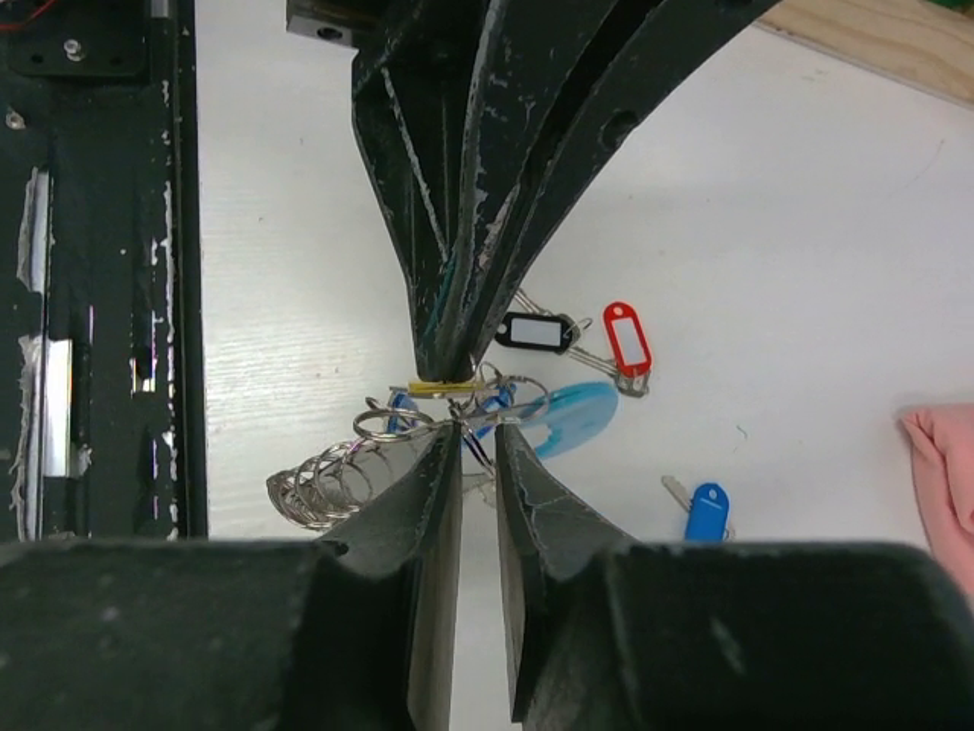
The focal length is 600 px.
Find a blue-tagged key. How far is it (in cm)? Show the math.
Pixel: (711, 503)
Edge pixels: (690, 510), (727, 515)
Size in pixels = √((727 − 690)² + (515 − 510)²) = 37 px
True size ≈ 2.2 cm
Depth = focal length × true size ÷ size in pixels = 600 × 2.2 ÷ 37 = 35.7 cm
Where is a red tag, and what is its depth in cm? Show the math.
Pixel: (633, 358)
Edge pixels: (615, 304), (639, 375)
Size in pixels = √((639 − 615)² + (375 − 304)²) = 75 px
True size ≈ 4.7 cm
Depth = focal length × true size ÷ size in pixels = 600 × 4.7 ÷ 75 = 37.6 cm
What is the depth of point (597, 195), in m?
0.388
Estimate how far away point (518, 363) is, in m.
0.346
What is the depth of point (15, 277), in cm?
30.1
